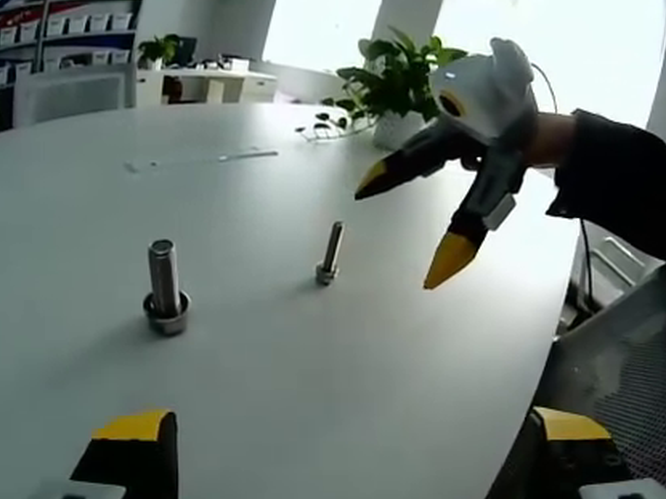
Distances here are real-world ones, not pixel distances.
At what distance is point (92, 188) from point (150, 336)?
30.3cm

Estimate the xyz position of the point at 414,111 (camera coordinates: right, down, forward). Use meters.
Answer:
(0.212, -0.365, 0.824)

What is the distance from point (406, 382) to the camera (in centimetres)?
23.2

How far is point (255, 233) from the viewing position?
369mm

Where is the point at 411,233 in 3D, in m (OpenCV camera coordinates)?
(0.111, -0.023, 0.470)

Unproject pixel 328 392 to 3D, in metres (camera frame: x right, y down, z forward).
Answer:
(-0.003, 0.094, 0.211)

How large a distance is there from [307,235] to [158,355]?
0.231m

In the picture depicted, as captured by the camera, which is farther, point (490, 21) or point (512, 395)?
point (490, 21)

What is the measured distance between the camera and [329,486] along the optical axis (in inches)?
5.99

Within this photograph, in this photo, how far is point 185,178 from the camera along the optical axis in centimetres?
46.3

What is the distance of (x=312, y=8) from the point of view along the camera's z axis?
3.273m

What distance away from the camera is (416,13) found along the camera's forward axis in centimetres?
251.4

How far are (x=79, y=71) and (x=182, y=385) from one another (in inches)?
41.08

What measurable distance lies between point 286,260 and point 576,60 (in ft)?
9.726

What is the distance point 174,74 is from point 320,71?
1.735 meters

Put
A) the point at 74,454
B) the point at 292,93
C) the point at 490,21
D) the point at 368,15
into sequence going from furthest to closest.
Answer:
1. the point at 292,93
2. the point at 368,15
3. the point at 490,21
4. the point at 74,454

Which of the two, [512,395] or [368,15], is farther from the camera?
[368,15]

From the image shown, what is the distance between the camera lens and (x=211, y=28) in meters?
4.119

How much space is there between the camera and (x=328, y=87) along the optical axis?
11.221 feet

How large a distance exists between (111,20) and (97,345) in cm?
225.9

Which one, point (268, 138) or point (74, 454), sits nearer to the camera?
point (74, 454)

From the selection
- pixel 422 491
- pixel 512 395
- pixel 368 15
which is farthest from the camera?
pixel 368 15

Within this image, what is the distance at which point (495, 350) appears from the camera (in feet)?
0.933
